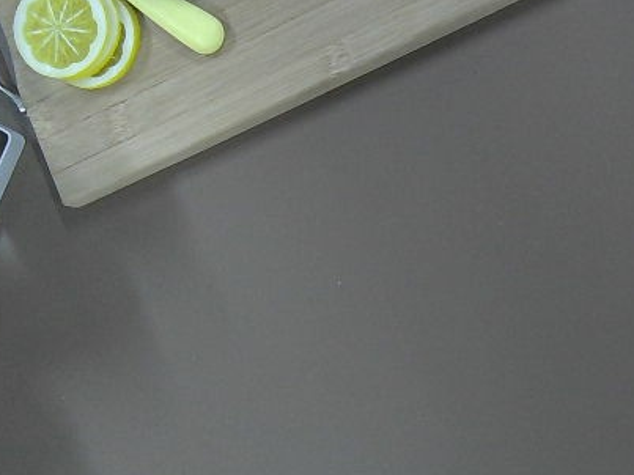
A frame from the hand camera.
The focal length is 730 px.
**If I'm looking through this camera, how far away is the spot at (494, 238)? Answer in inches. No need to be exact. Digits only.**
16

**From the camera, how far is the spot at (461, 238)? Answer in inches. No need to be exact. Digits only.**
16

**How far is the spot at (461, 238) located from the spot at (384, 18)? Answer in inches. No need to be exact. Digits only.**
5

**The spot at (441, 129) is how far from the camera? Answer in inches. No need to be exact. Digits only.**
16

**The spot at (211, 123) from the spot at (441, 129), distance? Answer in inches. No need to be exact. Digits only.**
5

